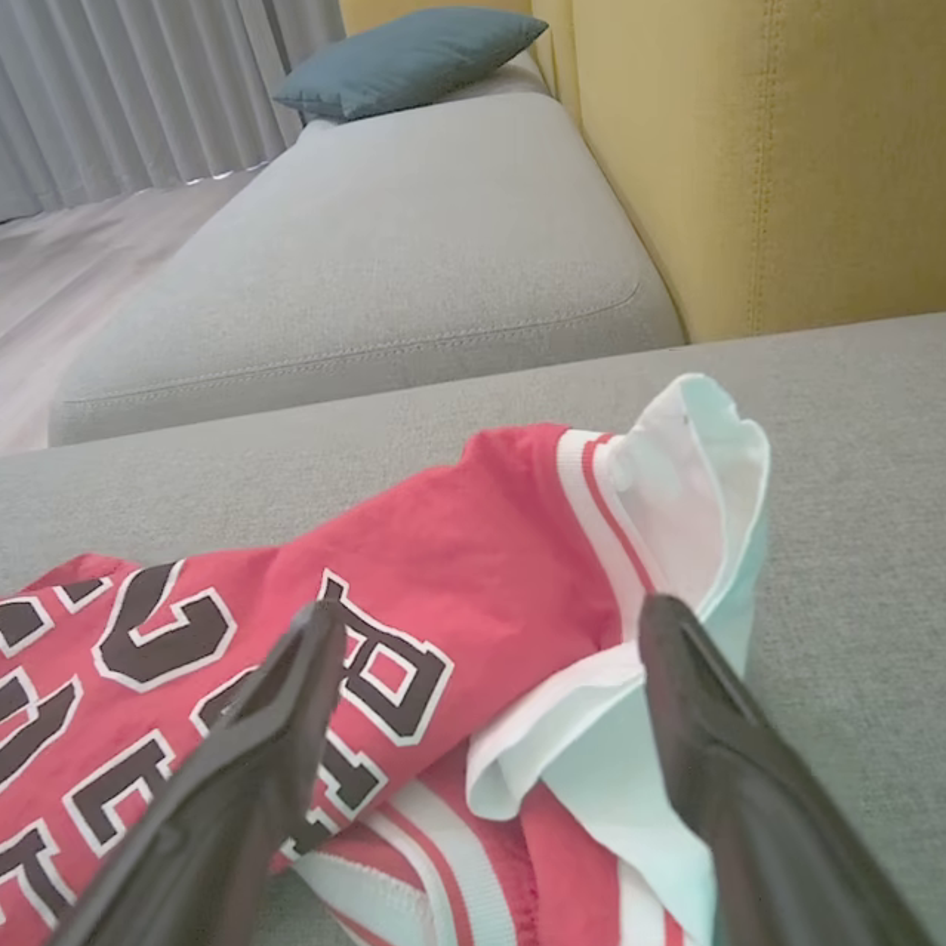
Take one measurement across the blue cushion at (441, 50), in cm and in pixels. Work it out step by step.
Actual size ≈ 55.6 cm
Edges: (288, 108), (531, 17)
Size in the image = √((531 - 288)² + (108 - 17)²) = 259 px
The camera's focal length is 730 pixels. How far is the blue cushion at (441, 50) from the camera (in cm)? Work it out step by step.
Depth = focal length · actual size / size in the image = 730 · 55.6 / 259 = 156.7 cm
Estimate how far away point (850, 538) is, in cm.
24.7
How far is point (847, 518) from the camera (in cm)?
25.6
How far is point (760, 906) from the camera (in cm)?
6.8
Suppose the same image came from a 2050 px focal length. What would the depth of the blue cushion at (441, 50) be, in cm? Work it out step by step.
Depth = focal length · actual size / size in the image = 2050 · 55.6 / 259 = 440.1 cm
